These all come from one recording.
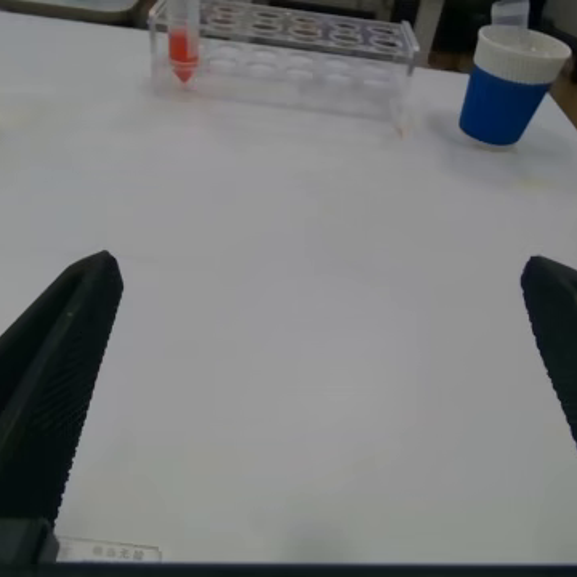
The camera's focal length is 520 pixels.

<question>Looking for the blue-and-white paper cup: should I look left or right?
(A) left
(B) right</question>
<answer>B</answer>
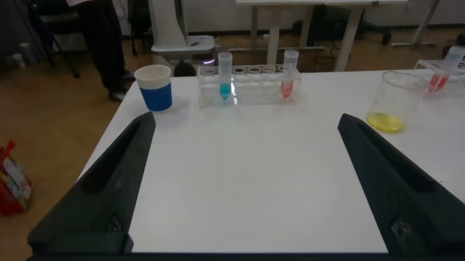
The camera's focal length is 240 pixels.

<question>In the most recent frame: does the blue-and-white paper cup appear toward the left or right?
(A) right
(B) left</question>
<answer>B</answer>
